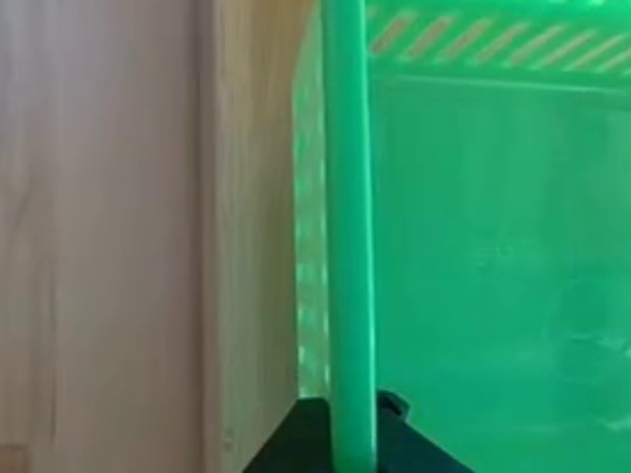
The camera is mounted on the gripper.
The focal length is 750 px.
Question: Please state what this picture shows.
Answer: The picture shows a close view of a green plastic basket with slotted sides, beside pale wooden surfaces, with dark gripper parts at the bottom edge.

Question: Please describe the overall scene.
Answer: A green container with a smooth rim and slotted sides occupies the right part of the view. Light wood-toned surfaces extend along the left. Dark parts, apparently belonging to the gripper, appear at the bottom edge.

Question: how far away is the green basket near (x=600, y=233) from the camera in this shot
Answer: 20.6 centimeters

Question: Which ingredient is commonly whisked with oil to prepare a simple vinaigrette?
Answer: Vinegar

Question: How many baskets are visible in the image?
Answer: There is one basket visible.

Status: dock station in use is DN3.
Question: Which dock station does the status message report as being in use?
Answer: DN3

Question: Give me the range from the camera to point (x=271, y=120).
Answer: 21.8 centimeters

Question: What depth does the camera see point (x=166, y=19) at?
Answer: 21.0 centimeters

